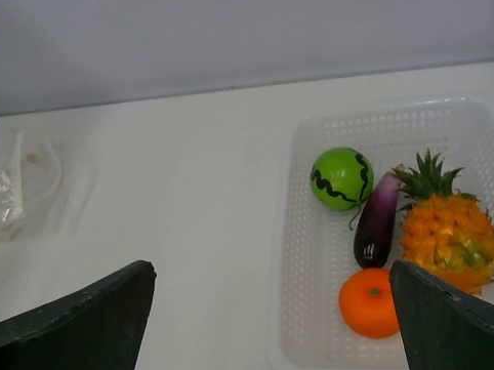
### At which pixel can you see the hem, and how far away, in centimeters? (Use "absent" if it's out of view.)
absent

